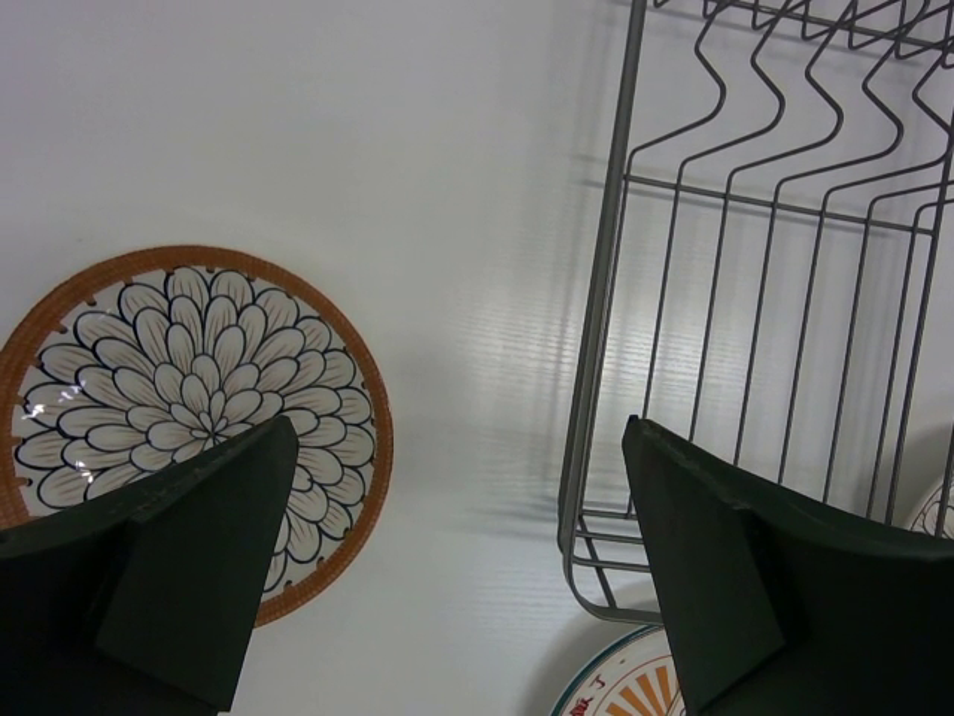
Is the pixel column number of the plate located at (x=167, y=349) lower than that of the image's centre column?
Yes.
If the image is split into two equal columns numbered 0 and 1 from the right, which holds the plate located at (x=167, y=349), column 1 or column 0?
Column 1.
